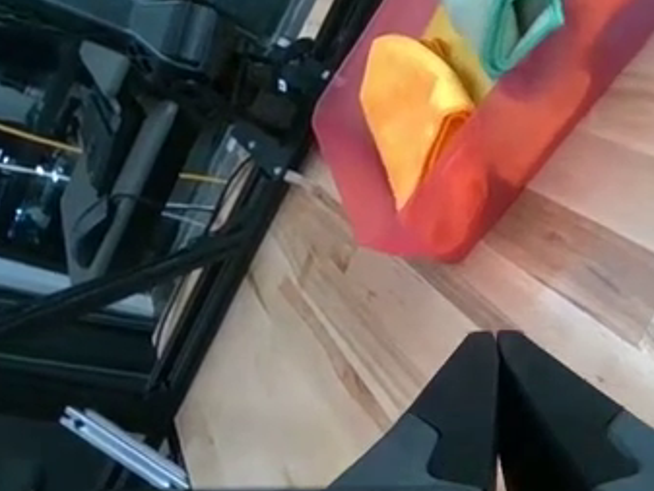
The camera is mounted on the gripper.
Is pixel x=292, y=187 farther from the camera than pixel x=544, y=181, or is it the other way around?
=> Pixel x=292, y=187 is further.
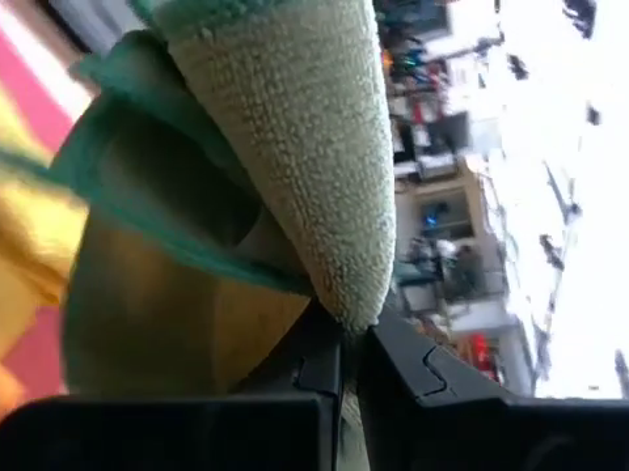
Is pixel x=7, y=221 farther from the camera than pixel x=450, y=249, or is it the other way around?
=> Pixel x=450, y=249 is further.
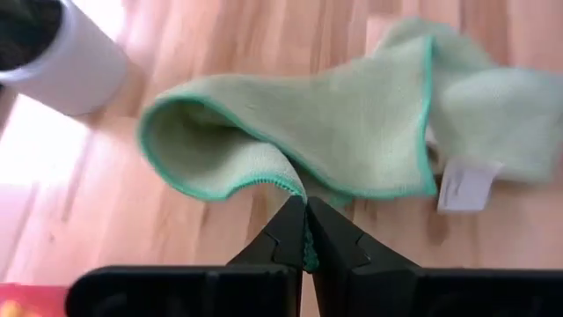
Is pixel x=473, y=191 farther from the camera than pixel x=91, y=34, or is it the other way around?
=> Pixel x=91, y=34 is further.
